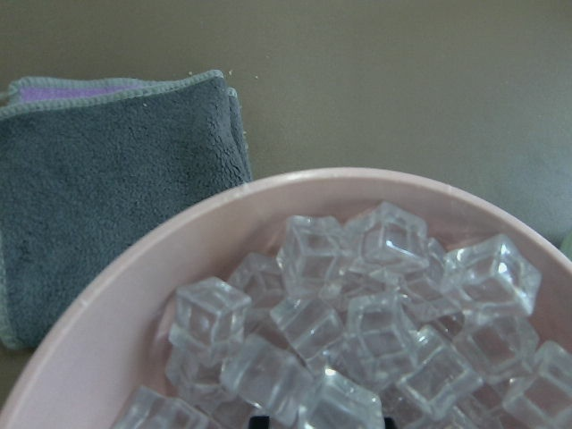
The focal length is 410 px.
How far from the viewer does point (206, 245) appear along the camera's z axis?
14.0 cm

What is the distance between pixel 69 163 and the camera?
204mm

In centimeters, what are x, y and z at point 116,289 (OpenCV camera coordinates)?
(-4.9, 2.2, 12.0)

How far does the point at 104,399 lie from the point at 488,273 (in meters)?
0.141

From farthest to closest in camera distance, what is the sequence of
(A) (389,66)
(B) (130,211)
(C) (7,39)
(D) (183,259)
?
(A) (389,66), (C) (7,39), (B) (130,211), (D) (183,259)

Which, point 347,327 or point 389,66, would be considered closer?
point 347,327

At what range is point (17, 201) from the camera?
0.194 m

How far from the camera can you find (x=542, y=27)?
312 mm

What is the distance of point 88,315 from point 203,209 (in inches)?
1.71

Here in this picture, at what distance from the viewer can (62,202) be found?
19.8 centimetres

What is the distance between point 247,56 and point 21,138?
131 millimetres

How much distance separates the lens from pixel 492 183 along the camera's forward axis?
0.262 m

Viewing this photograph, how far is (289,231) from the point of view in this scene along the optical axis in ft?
0.503

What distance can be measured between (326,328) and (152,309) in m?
0.062

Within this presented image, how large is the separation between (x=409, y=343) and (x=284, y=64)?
18.2 centimetres

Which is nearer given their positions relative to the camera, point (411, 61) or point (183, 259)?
point (183, 259)

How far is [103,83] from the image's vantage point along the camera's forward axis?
22.2cm

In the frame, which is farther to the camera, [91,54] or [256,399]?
[91,54]

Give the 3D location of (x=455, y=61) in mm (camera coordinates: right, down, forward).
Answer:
(116, -105, 285)

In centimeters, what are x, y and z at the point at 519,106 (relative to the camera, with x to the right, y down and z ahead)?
(16.0, -7.3, 28.5)

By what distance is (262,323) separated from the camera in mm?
151

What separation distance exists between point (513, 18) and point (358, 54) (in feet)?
0.443

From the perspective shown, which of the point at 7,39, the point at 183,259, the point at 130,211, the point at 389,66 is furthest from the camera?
the point at 389,66
